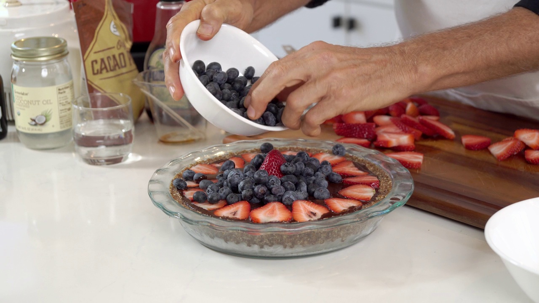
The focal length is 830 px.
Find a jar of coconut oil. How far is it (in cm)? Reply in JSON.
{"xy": [41, 91], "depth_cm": 98.8}
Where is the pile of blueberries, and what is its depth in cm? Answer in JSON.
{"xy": [265, 184], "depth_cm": 80.5}
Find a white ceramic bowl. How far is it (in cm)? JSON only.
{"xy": [228, 57], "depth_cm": 90.0}
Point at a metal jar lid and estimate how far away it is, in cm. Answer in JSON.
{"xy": [39, 48], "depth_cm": 98.5}
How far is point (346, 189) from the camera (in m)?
0.83
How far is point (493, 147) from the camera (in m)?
0.97
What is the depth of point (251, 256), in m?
0.78
